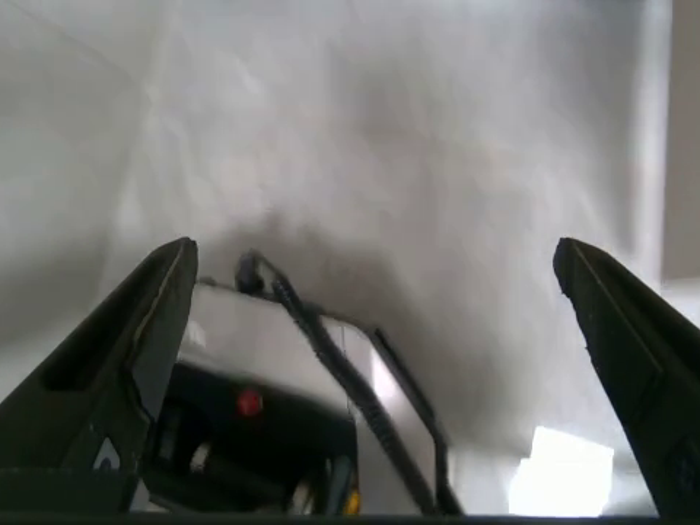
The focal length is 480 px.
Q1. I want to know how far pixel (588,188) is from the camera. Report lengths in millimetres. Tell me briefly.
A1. Roughly 712 mm from the viewpoint.

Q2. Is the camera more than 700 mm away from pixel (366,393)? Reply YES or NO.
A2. NO

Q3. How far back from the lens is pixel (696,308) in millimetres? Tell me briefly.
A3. 662 mm, roughly.

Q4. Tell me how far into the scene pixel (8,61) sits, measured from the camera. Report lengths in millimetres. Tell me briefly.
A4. Depth: 661 mm.

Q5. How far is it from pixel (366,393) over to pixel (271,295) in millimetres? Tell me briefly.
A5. Roughly 161 mm in a straight line.

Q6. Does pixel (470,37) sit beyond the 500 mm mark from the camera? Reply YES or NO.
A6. YES

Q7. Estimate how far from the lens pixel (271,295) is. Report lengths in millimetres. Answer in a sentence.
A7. The depth is 575 mm.

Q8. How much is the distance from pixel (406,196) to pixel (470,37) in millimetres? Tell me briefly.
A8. About 279 mm apart.

